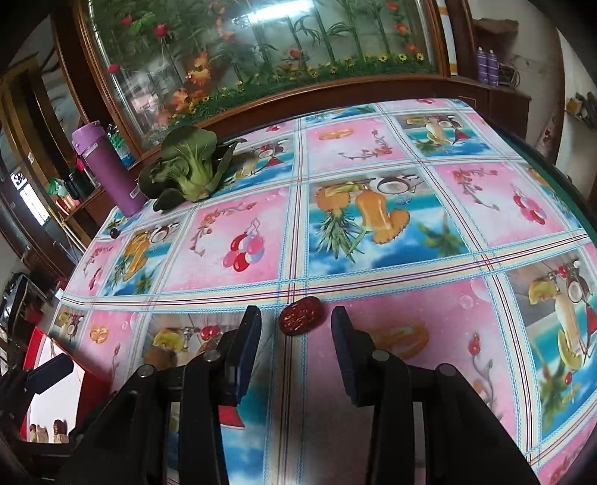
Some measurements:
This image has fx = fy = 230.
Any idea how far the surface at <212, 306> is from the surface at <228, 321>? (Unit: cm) 2.3 centimetres
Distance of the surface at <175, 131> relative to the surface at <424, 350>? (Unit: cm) 34.8 centimetres
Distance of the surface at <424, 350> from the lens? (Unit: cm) 10.5 centimetres
